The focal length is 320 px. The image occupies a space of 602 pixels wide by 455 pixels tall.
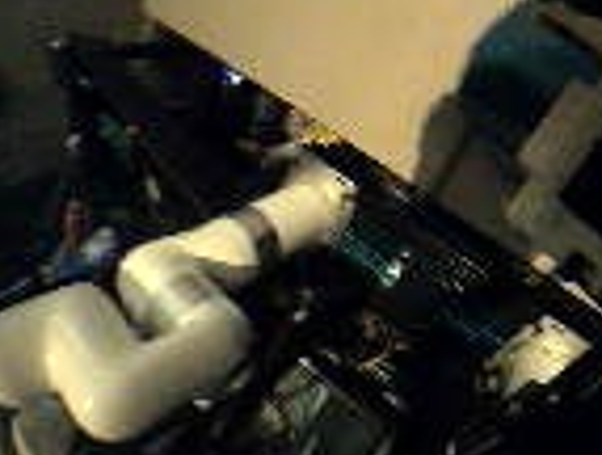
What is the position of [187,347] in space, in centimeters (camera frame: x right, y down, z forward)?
(-11.0, 10.8, 29.6)

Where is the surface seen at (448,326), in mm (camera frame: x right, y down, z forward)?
(234, 171, 480)

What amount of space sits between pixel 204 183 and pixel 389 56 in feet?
1.268

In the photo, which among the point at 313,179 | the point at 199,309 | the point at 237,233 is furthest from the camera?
the point at 313,179

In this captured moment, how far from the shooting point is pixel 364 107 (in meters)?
0.378

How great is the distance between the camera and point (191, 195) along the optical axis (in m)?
0.554

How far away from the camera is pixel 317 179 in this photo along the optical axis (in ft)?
1.721

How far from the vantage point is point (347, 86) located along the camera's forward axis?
384mm

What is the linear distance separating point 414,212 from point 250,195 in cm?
26.2

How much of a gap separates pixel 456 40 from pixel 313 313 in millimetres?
424

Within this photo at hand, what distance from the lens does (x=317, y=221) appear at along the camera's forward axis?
1.638 feet

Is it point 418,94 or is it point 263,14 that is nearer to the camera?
point 418,94

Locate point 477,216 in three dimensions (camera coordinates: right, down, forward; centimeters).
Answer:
(19.7, -1.1, 32.4)

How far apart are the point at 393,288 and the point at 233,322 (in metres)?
0.298

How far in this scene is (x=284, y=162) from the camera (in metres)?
0.575

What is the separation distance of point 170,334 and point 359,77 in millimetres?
346

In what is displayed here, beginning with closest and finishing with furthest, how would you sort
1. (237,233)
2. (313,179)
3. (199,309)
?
1. (199,309)
2. (237,233)
3. (313,179)

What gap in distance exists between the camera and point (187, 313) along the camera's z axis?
0.314m

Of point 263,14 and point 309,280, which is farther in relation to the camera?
point 309,280

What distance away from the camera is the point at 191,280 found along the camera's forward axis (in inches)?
13.58

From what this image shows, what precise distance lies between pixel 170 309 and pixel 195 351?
48 millimetres

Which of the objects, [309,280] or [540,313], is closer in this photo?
[540,313]

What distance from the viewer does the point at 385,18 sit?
1.031ft
